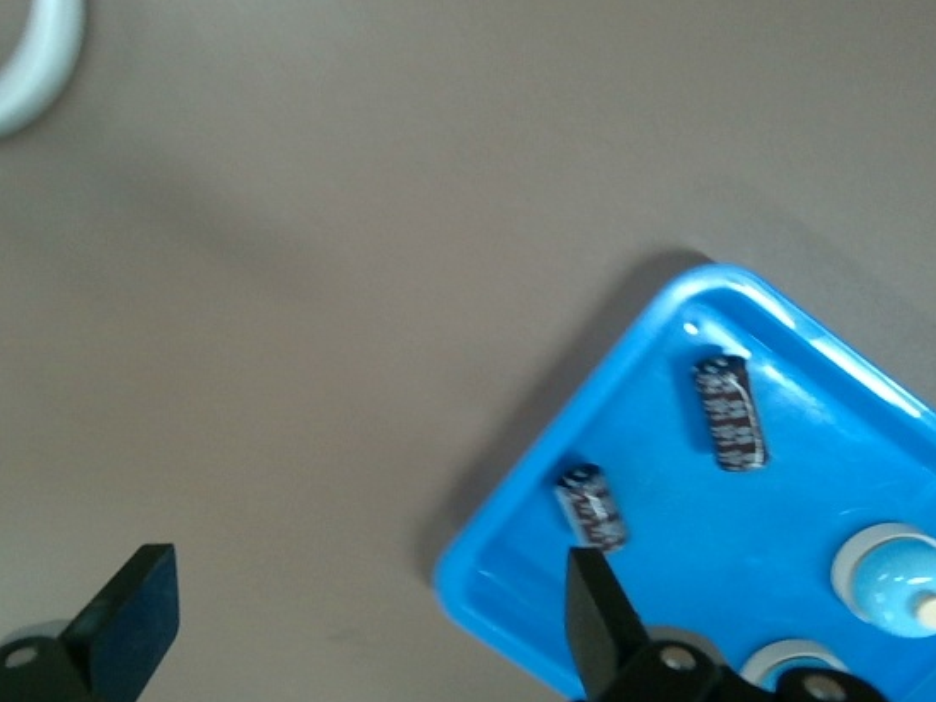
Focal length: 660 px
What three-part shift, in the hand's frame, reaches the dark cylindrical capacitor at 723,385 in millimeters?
right by 179, then up by 16, then forward by 195

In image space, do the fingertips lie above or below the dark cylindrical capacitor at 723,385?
below

